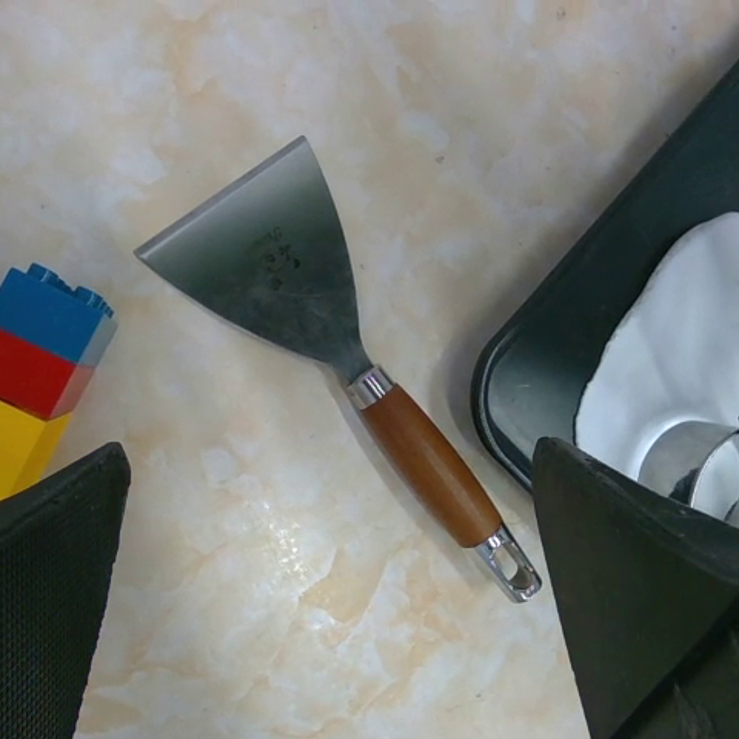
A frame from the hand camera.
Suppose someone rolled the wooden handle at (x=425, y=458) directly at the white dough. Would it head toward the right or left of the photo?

Right

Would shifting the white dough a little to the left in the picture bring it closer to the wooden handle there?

Yes

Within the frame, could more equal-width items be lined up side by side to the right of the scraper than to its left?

Yes

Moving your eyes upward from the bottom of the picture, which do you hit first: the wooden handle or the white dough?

The wooden handle

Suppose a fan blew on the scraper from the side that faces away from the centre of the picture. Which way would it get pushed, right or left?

Right

